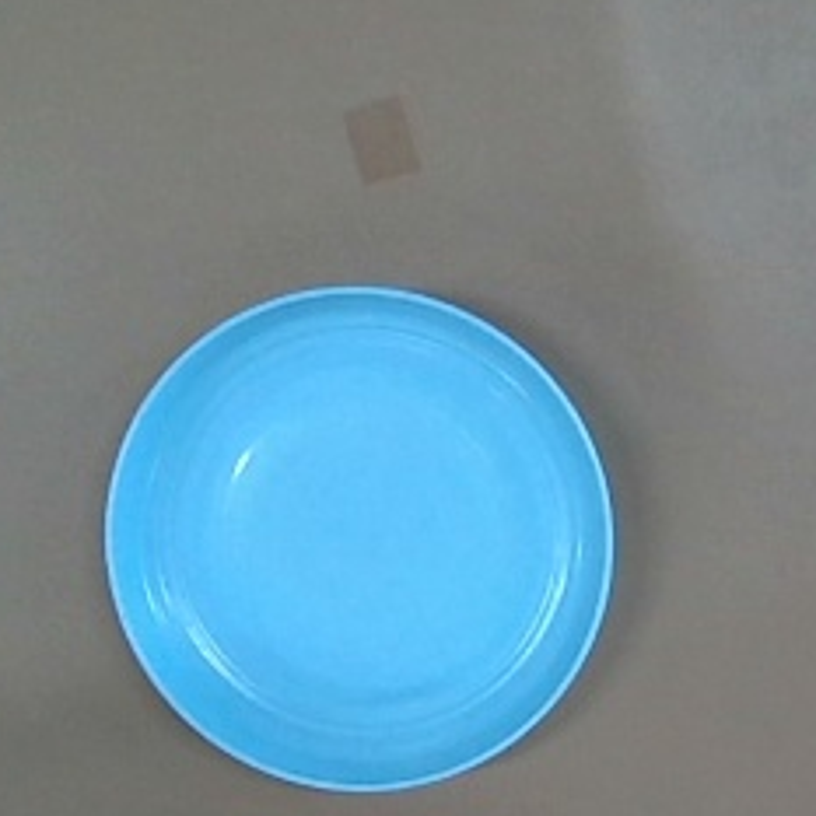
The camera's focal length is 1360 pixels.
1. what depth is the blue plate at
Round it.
22 in
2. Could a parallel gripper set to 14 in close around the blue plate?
yep
